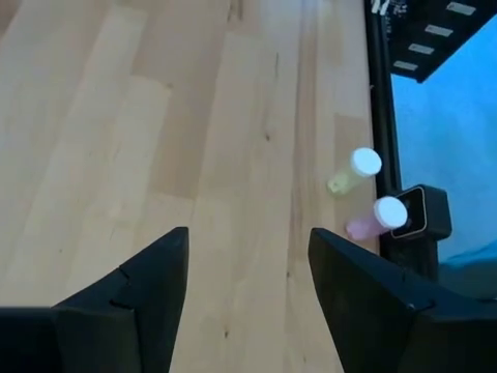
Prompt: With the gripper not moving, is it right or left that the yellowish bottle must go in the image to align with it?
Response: left

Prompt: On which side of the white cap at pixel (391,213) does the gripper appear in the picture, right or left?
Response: left

